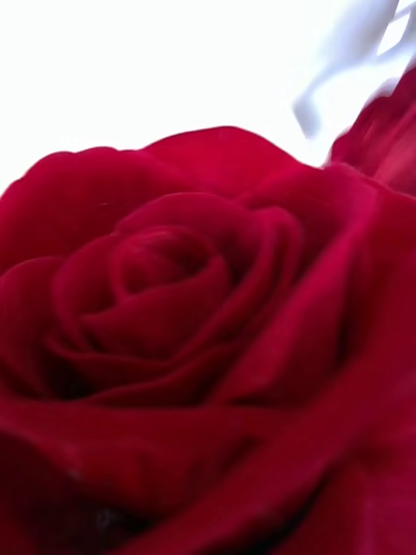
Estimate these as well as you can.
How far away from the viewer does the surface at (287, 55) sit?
19.7 centimeters
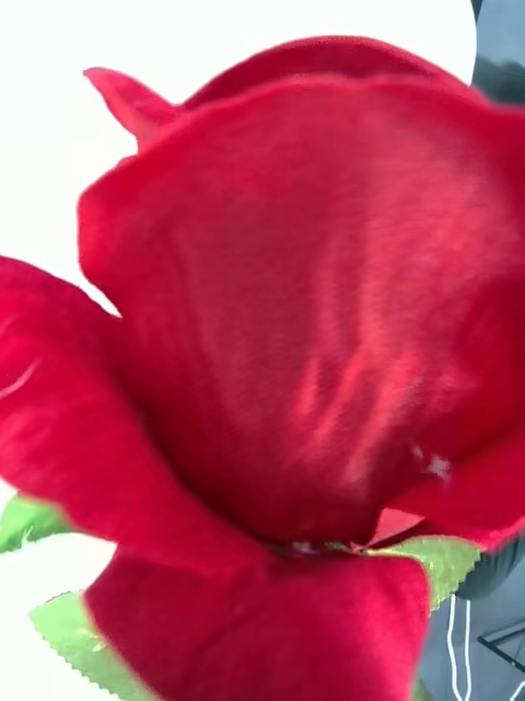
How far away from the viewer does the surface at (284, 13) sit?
25.4 centimeters
